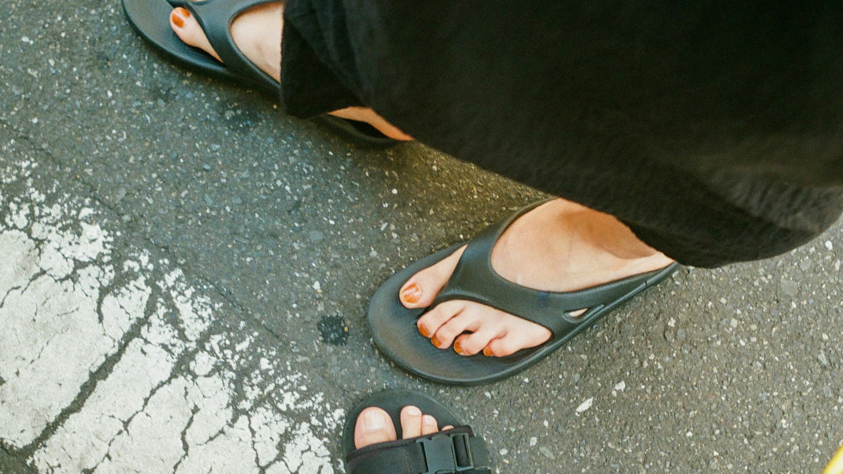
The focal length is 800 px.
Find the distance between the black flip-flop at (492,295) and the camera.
60.1 centimeters
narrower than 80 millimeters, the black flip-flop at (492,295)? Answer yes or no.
No
